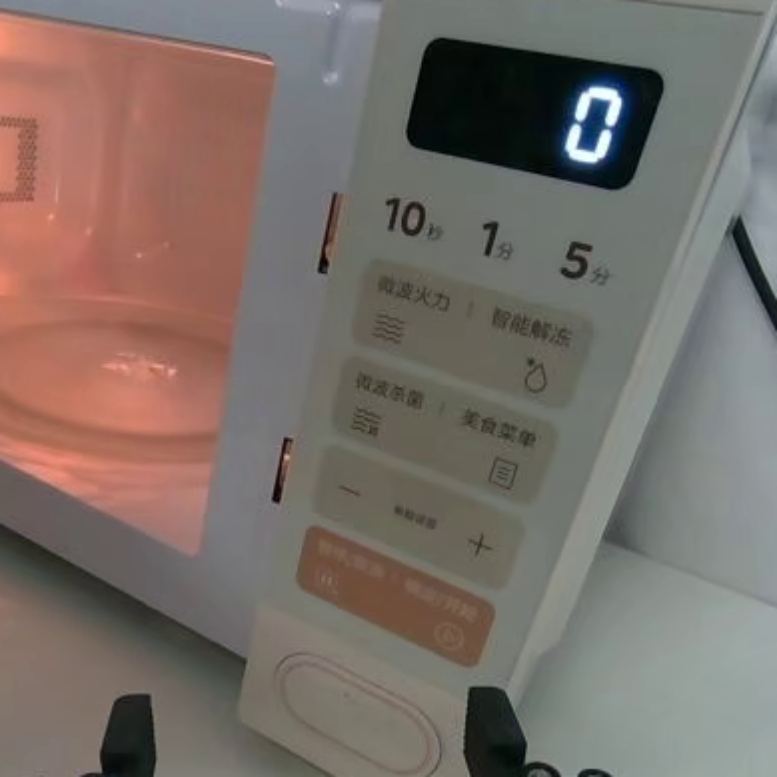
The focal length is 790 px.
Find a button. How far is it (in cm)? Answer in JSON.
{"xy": [338, 704], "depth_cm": 24.8}
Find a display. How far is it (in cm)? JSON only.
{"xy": [546, 114], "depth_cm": 17.1}
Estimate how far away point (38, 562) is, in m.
0.363
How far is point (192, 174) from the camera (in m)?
0.578
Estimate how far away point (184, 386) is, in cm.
45.8
